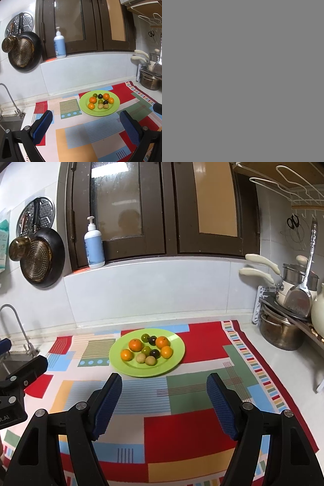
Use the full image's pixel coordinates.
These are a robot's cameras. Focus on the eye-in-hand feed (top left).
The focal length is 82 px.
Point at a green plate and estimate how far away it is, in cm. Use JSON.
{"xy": [115, 108], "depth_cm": 36.3}
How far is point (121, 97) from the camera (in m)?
0.46
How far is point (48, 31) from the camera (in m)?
0.36
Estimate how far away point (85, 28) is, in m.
0.42
